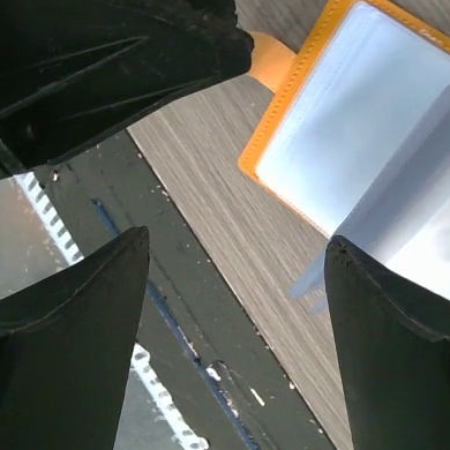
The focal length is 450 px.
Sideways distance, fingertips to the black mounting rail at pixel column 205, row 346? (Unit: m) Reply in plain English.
0.021 m left, more or less.
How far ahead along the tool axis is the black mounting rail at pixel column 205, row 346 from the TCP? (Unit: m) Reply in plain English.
Approximately 0.026 m.
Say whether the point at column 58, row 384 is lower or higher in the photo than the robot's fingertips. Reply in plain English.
The point at column 58, row 384 is lower in the photo.
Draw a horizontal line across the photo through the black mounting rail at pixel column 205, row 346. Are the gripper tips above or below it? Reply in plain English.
The gripper tips appear above the black mounting rail at pixel column 205, row 346 in the photo.
